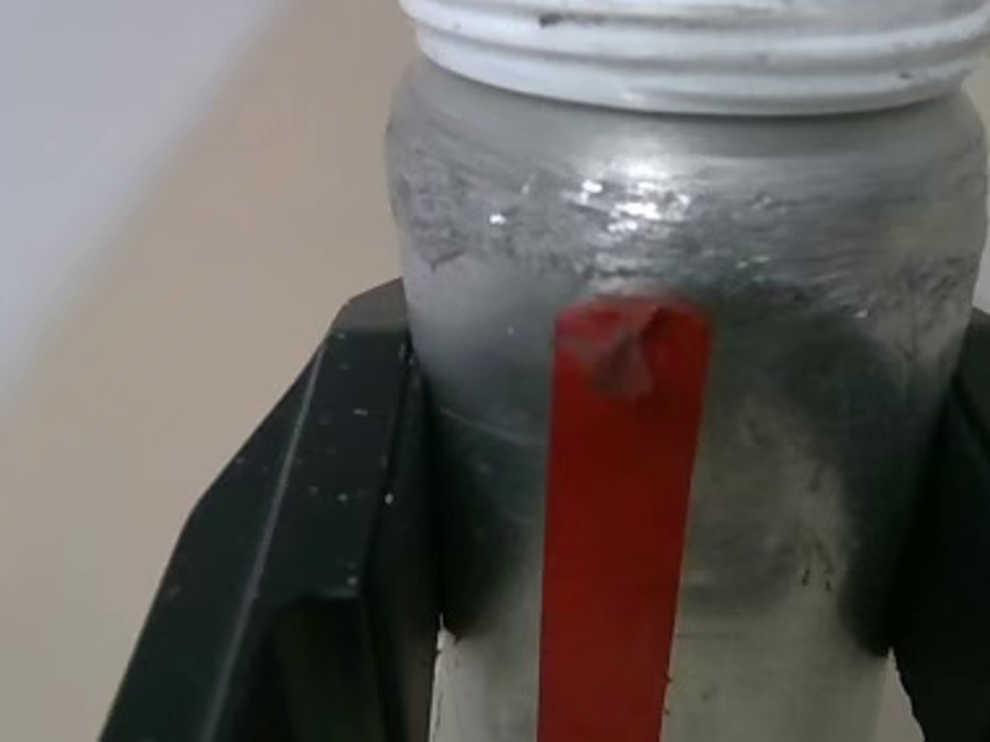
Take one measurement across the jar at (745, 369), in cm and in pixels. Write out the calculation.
Real size ≈ 3.6 cm
Endpoints: (419, 357), (950, 378)
Size in pixels = √((950 − 419)² + (378 − 357)²) = 531 px
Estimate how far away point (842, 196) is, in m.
0.059
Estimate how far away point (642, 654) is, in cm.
6.8
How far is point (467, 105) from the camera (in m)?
0.064
